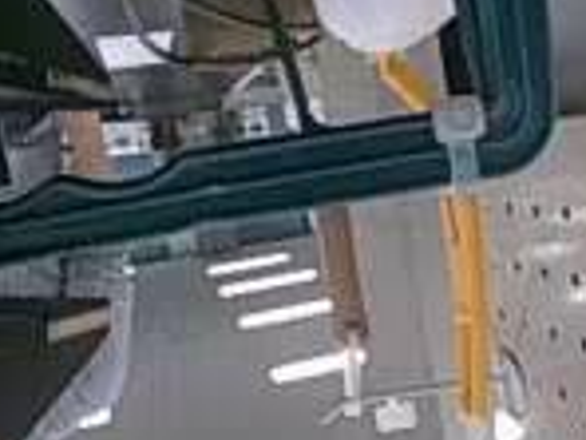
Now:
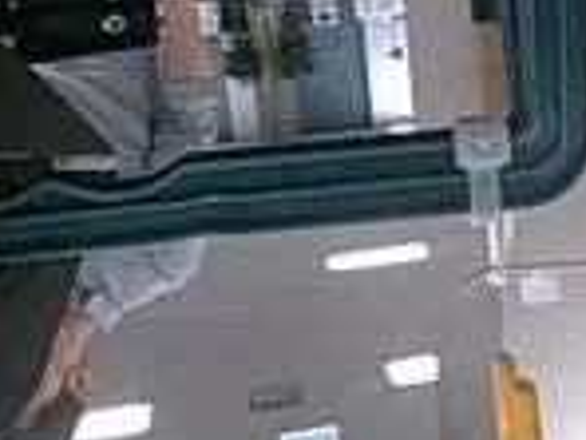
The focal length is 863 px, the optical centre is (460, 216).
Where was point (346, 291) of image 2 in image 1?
[285, 403]
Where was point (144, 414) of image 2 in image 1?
out of view
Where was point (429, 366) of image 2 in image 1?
out of view
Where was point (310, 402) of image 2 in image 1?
out of view
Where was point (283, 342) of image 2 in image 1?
out of view
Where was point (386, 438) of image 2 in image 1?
out of view
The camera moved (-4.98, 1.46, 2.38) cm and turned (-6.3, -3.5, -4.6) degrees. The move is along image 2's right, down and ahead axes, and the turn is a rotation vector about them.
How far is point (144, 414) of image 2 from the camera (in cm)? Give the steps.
Same point in image 1: out of view, so can't triangulate
Estimated depth ≈ 346.9 cm
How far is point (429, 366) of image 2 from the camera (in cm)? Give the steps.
Same point in image 1: out of view, so can't triangulate
Estimated depth ≈ 371.5 cm
